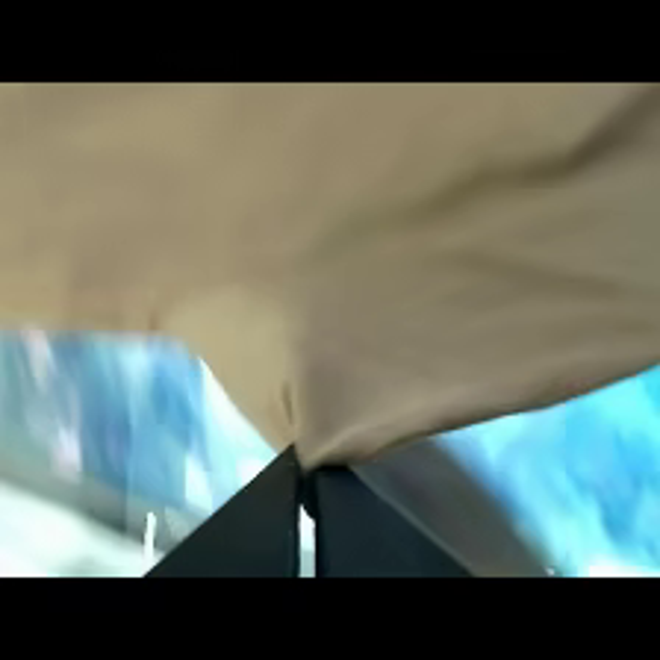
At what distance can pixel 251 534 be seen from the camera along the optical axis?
113mm

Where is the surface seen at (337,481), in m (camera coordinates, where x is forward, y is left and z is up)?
(0.137, -0.010, -0.023)

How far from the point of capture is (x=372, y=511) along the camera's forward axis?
12.4 cm

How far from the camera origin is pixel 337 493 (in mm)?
131

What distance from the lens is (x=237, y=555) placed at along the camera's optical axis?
10.7 centimetres

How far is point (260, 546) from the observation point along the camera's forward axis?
0.359 ft

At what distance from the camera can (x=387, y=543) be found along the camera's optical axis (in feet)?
0.367

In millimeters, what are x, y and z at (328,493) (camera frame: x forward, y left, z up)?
(132, -8, -25)

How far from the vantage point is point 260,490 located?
5.17 inches

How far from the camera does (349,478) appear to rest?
5.47 inches

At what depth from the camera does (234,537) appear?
0.112 m
